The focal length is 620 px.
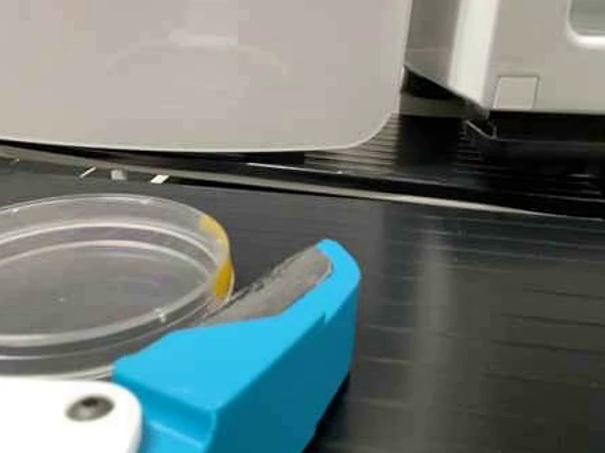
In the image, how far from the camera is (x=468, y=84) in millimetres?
305

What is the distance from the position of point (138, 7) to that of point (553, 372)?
24.3cm

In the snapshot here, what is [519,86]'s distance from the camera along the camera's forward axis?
0.948ft

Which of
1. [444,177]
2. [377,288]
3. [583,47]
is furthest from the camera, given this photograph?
[444,177]

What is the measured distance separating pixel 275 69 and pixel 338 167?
64mm

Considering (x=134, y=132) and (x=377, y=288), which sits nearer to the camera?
(x=377, y=288)

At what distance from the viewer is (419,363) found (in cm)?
16.9

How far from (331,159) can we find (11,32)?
17.7cm

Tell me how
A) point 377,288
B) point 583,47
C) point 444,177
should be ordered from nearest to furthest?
point 377,288 < point 583,47 < point 444,177

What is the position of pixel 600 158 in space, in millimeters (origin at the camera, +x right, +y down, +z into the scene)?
(139, -32, 293)

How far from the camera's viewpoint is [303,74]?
31.0 centimetres

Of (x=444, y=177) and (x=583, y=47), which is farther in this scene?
(x=444, y=177)

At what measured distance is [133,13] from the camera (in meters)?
0.297

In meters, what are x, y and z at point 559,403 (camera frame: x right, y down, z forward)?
(0.064, 0.044, 0.159)

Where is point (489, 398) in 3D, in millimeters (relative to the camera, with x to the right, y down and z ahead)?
(46, 43, 159)

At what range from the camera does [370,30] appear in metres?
0.301

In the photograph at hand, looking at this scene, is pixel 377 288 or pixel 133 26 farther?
pixel 133 26

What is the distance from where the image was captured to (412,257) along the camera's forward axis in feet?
0.729

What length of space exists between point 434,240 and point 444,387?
83mm

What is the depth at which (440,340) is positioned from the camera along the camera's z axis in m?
0.179

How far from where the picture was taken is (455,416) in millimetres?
152

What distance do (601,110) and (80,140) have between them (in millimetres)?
262

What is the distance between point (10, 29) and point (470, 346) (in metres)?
0.263
